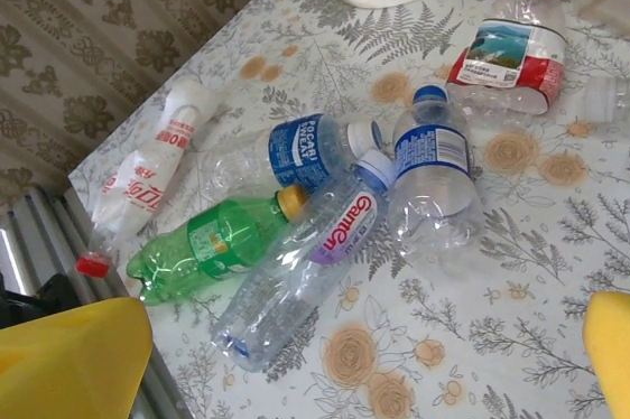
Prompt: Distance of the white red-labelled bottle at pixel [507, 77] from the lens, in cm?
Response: 34.7 centimeters

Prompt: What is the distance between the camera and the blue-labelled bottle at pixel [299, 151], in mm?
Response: 358 millimeters

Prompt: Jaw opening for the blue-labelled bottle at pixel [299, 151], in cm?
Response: 5.4 centimeters

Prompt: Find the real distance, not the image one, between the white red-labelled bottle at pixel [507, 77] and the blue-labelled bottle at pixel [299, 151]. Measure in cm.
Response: 17.7 centimeters

